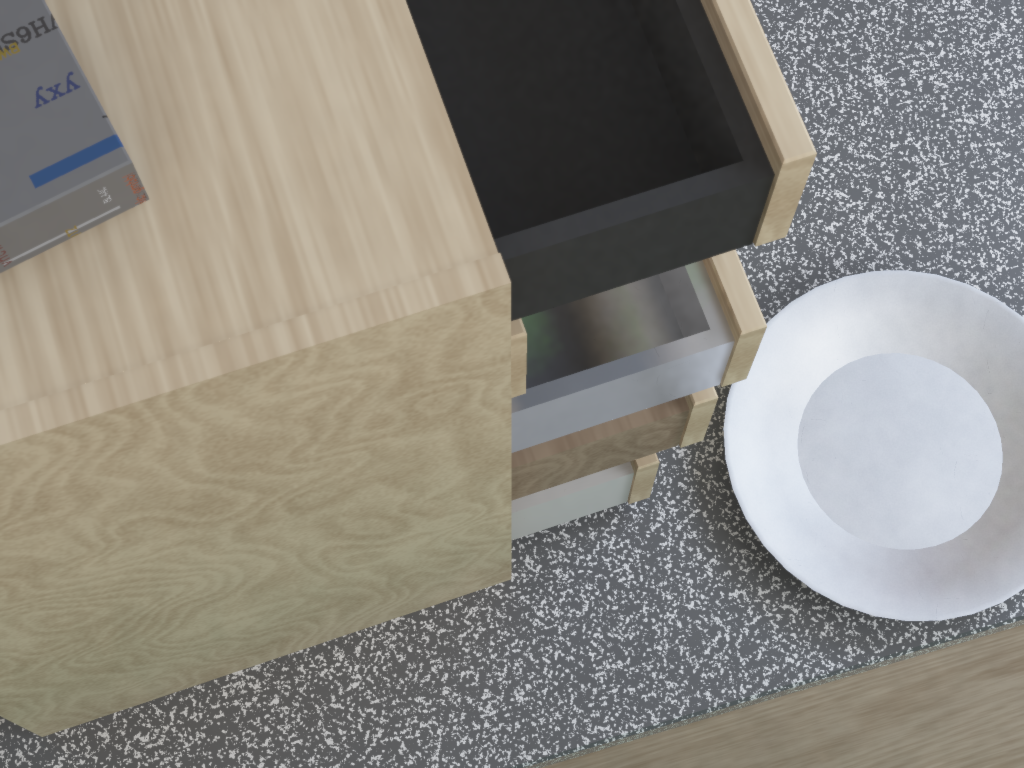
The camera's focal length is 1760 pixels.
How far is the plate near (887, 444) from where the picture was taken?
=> 96.7 centimeters.
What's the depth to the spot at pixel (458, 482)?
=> 73.2 centimeters.
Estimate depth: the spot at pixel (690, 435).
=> 85.4 centimeters.
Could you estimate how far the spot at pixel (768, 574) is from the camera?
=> 94.8 centimeters.
